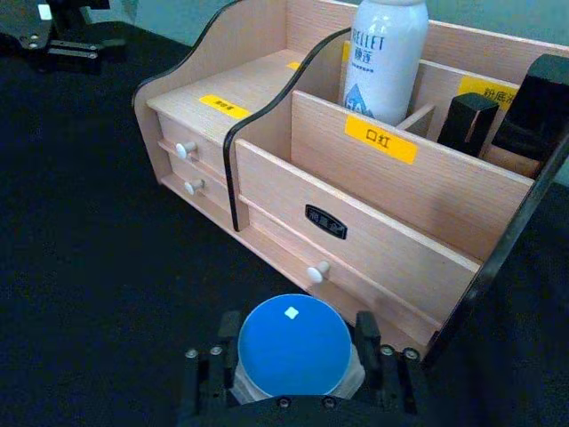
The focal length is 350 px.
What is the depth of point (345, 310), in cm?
23.3
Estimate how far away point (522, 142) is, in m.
0.183
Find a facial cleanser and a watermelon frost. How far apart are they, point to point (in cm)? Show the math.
Facial cleanser: at (384, 53), depth ≈ 20.1 cm
Watermelon frost: at (295, 345), depth ≈ 14.6 cm
Gap in the image plane ≈ 15.7 cm
Depth gap = 20.1 − 14.6 = 5.5 cm
Total distance = √(gap in the image plane² + depth gap²) = √(15.7² + 5.5²) = 16.6 cm
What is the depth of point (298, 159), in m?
0.281
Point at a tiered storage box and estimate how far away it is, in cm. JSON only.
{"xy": [268, 178], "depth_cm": 22.4}
